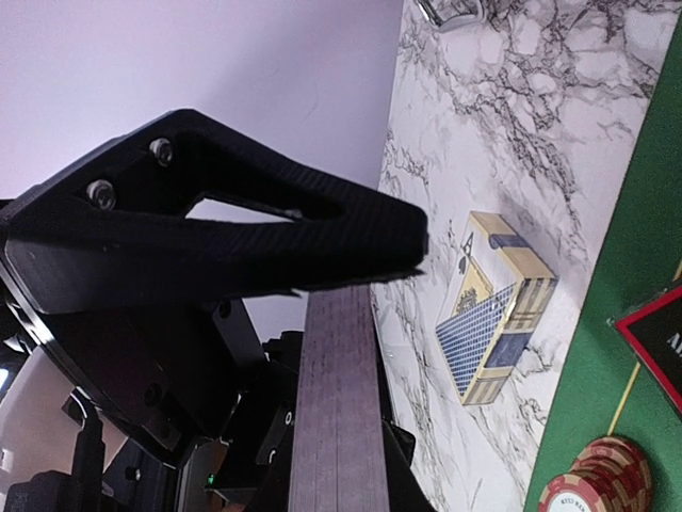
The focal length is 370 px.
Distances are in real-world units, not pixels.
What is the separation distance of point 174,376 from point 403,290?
0.970ft

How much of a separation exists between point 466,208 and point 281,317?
0.505 metres

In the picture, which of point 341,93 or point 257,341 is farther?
point 341,93

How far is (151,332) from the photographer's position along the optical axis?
0.100 metres

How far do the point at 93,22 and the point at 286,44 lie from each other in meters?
0.291

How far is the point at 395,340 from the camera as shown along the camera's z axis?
397 mm

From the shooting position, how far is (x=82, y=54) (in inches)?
15.74

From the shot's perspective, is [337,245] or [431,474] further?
[431,474]

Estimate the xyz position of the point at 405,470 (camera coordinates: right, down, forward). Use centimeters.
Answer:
(1.5, 4.6, 6.8)

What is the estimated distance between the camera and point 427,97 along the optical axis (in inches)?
12.36

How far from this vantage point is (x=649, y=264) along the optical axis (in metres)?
0.090

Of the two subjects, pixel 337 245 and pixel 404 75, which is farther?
pixel 404 75

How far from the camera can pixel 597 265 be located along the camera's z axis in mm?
117

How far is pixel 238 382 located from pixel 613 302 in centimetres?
15.4

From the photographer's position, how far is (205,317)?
12.4 cm

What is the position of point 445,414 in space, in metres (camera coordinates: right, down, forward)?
(0.085, 0.120, 0.248)

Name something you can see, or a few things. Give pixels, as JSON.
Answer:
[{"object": "black red-edged marker", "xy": [655, 331]}]

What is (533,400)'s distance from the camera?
151 mm
